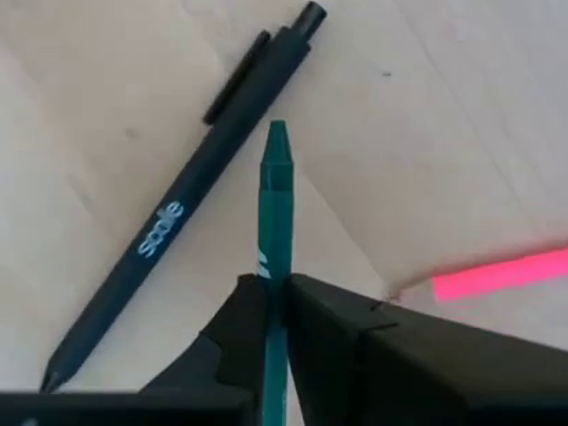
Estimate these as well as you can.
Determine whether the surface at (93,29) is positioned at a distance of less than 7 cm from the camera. no
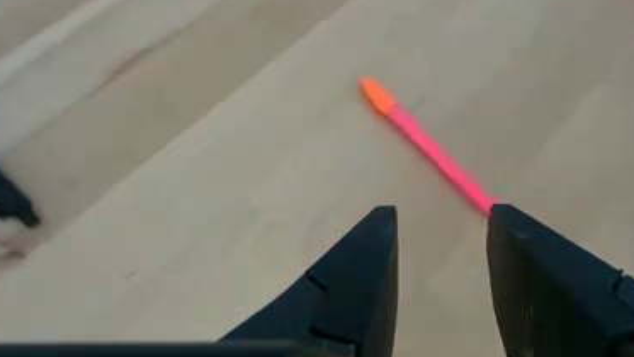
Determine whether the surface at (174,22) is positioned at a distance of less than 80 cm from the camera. yes
